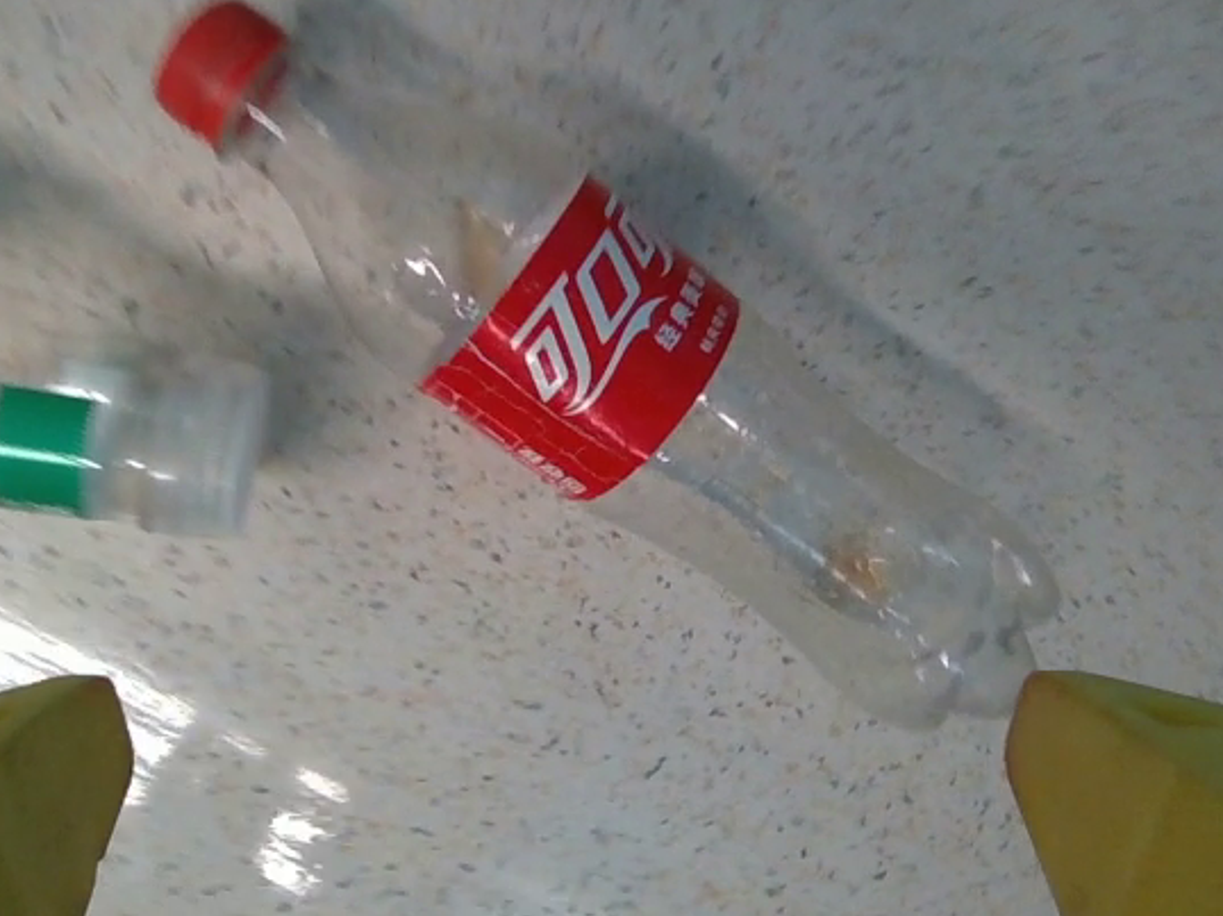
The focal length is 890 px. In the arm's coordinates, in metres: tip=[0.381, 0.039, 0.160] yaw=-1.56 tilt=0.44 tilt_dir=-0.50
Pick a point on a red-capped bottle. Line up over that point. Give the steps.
Red-capped bottle: pixel (605, 371)
Where the gripper would land: (441, 475)
Error right in the picture: about 0.028 m
Error up in the picture: about 0.031 m
Picture right, in the arm's axes = (cos(yaw), sin(yaw)) = (cos(-1.56), sin(-1.56)) = (0.011, -1.000)
Picture up, in the arm's axes = (-sin(yaw), cos(yaw)) = (1.000, 0.011)
Move = error right * picture right + error up * picture up = 0.028 * (0.011, -1.000) + 0.031 * (1.000, 0.011) = (0.031, -0.028) m
Target = tip + move = (0.381, 0.039) + (0.031, -0.028) = (0.412, 0.011) m
Distance to move = sqrt(0.031^2 + (-0.028)^2) = 0.042 m
Lined up before moving (within 0.02 m)? 0.042 >= 0.02, so no
